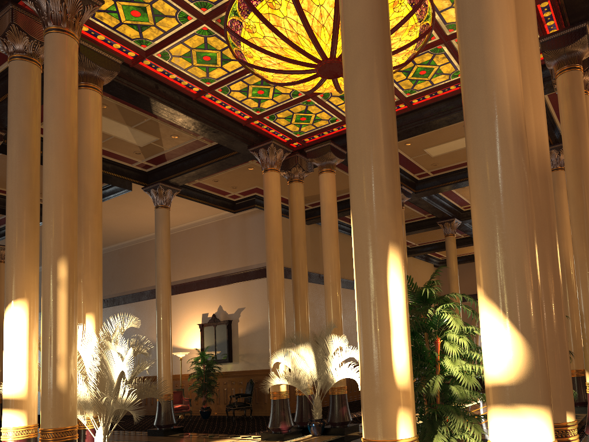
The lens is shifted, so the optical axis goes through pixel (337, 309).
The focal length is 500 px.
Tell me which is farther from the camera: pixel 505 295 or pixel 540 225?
pixel 540 225

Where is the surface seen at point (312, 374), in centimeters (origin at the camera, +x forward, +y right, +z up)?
(977, -40, -125)

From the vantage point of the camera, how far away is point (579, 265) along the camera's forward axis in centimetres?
694

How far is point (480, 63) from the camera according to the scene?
2.90m

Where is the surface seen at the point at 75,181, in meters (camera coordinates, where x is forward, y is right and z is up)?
(5.64, -2.94, 1.46)

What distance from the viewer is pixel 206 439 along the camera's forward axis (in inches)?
406

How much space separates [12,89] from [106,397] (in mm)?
3942

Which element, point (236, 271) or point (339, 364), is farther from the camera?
point (236, 271)

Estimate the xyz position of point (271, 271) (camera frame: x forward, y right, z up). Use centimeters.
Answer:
(991, -125, 77)

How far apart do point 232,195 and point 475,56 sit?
11.7 metres

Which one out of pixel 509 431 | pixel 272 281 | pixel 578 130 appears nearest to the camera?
pixel 509 431

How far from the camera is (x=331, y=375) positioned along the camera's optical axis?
9.99m

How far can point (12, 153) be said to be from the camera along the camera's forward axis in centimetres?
598

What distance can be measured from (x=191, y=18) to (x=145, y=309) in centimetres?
1244

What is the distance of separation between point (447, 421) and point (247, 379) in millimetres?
11751

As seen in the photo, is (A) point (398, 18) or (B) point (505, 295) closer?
(B) point (505, 295)

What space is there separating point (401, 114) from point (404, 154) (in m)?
2.08

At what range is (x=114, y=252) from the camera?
61.8 feet

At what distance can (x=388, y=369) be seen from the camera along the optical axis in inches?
124

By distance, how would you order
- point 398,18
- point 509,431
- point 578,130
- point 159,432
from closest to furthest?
point 509,431
point 398,18
point 578,130
point 159,432

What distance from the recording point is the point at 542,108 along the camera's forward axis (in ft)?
11.8

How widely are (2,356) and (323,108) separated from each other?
13.5 meters

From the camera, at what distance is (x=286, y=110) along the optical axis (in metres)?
9.41
